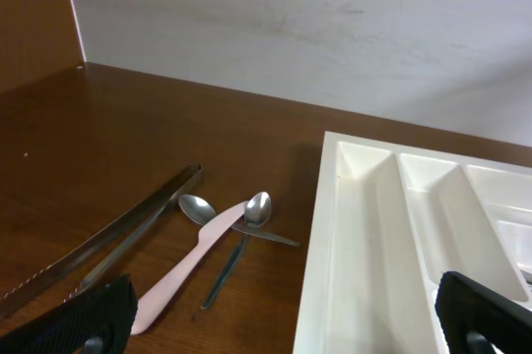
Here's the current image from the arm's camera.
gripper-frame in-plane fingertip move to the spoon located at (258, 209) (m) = 0.031 left; 0.103 down
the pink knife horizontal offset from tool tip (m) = 0.106 left
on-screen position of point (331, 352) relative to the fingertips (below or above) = below
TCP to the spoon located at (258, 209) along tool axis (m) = 0.211
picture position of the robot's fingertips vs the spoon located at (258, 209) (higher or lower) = lower
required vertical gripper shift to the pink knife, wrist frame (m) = 0.125 down
